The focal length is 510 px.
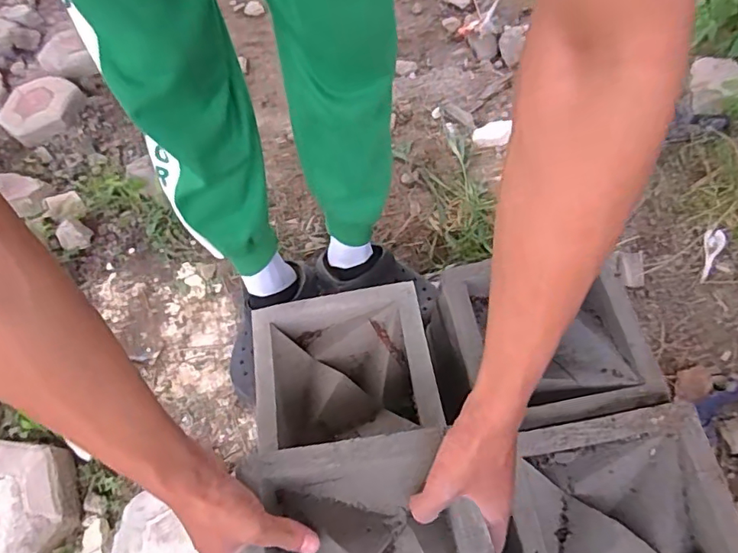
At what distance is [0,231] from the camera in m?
0.252

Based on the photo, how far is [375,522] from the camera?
41.8 cm

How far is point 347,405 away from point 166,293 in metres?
0.538

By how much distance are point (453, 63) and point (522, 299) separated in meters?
1.237

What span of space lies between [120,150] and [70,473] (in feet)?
2.573

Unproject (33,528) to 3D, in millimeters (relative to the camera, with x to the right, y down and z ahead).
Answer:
(-495, 373, 721)

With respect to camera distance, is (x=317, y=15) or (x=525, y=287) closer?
(x=525, y=287)

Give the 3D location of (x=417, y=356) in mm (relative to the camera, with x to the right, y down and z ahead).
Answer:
(55, 92, 575)

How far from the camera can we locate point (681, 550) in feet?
1.569

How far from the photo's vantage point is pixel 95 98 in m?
1.354

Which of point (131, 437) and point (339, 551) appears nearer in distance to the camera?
point (131, 437)

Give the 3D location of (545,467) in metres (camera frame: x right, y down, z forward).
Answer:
(0.182, 0.199, 0.518)

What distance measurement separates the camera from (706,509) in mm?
466

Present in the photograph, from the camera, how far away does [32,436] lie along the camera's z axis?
2.612 feet

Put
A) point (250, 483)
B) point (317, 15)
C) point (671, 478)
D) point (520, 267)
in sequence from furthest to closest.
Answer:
1. point (317, 15)
2. point (671, 478)
3. point (250, 483)
4. point (520, 267)

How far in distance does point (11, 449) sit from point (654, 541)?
88.9cm

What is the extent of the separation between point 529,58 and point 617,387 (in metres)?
0.413

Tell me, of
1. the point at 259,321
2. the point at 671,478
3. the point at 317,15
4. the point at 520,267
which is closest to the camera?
the point at 520,267

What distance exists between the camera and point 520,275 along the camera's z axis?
308 millimetres

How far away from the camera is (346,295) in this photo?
2.008 ft

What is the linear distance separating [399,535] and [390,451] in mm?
74

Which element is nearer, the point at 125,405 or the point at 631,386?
the point at 125,405

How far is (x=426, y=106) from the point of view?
127.7 cm
